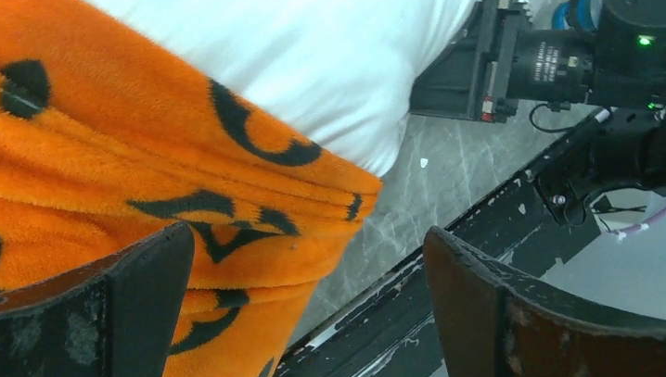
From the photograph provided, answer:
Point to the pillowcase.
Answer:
[71, 143]

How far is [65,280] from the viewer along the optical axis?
8.9cm

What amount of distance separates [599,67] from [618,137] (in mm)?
198

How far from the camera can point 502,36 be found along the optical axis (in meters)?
0.311

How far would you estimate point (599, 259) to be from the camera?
49.5 cm

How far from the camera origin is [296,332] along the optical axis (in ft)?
1.313

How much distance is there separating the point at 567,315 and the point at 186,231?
11.6 cm

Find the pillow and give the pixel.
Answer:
(302,41)

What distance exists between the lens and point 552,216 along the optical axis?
0.472 metres

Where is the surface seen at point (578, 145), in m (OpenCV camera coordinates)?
(0.285, -0.050, 0.467)

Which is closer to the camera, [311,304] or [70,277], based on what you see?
[70,277]

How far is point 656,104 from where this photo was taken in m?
0.285

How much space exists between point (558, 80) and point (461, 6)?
0.308ft

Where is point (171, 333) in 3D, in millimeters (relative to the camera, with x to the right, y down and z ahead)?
(-52, 47, 127)

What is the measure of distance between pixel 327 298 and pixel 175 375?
22.4 cm

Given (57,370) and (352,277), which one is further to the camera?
(352,277)

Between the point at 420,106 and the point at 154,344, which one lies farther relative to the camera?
the point at 420,106

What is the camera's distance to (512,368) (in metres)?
0.080

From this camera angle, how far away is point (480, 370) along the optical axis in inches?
3.76
